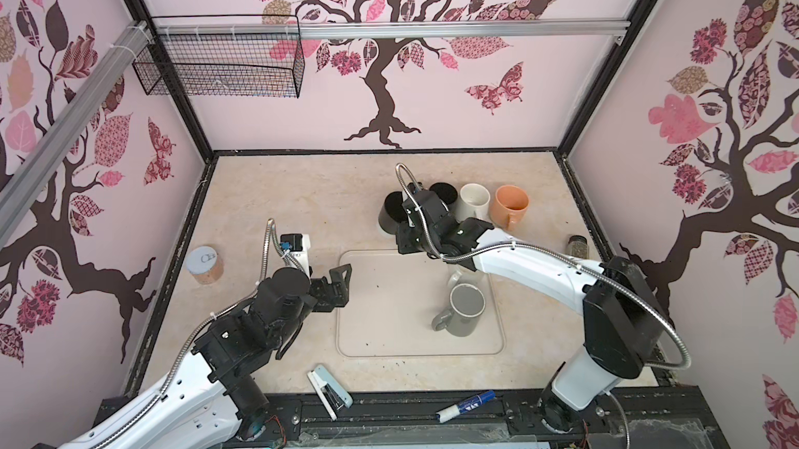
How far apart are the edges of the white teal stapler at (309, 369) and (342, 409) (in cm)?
10.1
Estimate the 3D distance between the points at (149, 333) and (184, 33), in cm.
74.8
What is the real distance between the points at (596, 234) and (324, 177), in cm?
82.2
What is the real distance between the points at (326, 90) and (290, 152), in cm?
26.4
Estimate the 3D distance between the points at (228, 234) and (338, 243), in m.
0.309
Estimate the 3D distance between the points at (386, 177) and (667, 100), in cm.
72.4
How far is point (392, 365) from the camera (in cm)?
82.0
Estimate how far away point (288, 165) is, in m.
1.208
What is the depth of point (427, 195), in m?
0.667
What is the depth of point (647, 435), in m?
0.733
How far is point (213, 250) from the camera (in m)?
0.935
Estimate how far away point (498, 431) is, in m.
0.737
